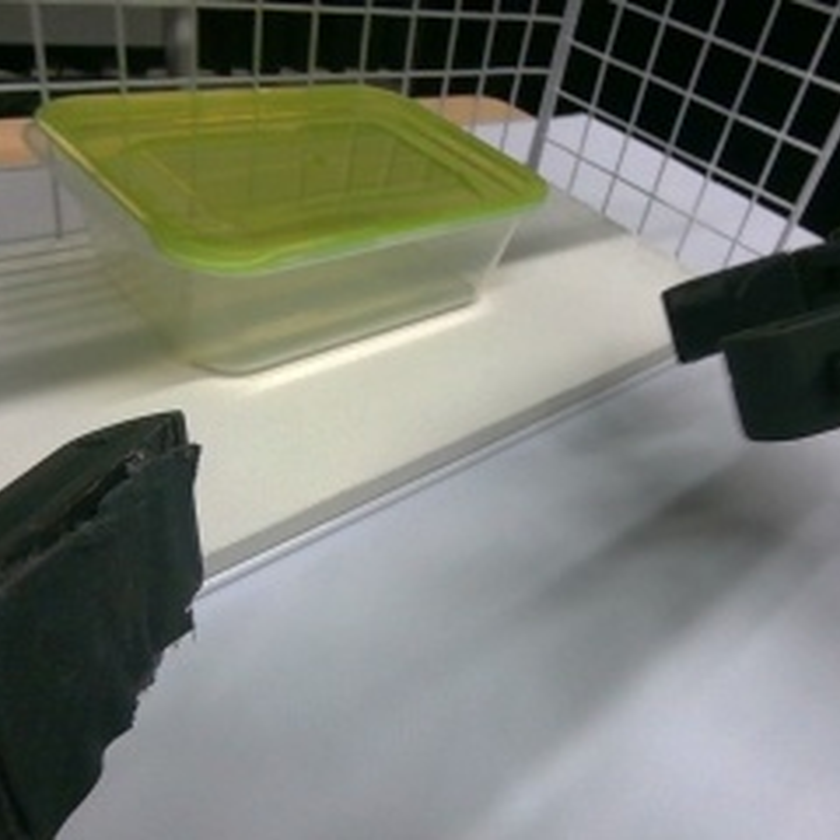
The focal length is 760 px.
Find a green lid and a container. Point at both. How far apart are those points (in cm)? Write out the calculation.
Green lid: at (271, 180), depth ≈ 28.9 cm
Container: at (281, 250), depth ≈ 20.9 cm
Difference in the image plane ≈ 5.2 cm
Depth difference = 28.9 − 20.9 = 8.0 cm
Total distance = √(difference in the image plane² + depth difference²) = √(5.2² + 8.0²) = 9.5 cm
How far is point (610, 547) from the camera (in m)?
0.24
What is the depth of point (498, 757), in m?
0.18
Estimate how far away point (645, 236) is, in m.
0.45
